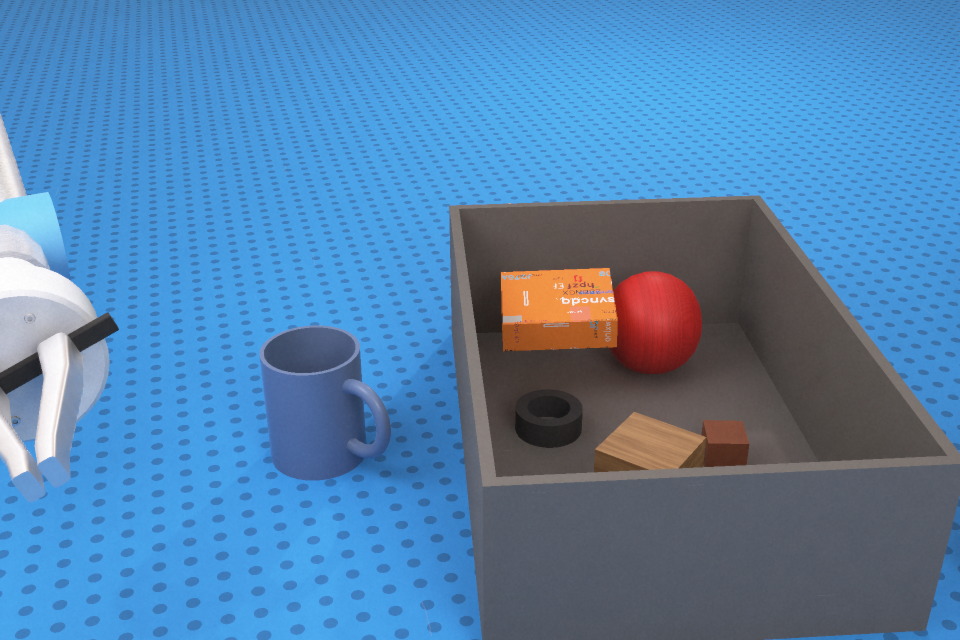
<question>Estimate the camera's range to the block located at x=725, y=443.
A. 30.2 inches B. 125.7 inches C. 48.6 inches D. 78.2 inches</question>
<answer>A.</answer>
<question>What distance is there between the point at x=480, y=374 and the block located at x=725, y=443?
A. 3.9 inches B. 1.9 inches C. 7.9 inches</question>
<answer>C.</answer>
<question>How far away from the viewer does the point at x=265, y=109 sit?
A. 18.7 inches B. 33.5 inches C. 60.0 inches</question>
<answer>C.</answer>
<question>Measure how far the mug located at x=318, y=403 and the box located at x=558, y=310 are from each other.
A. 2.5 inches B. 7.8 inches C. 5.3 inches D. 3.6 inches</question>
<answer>B.</answer>
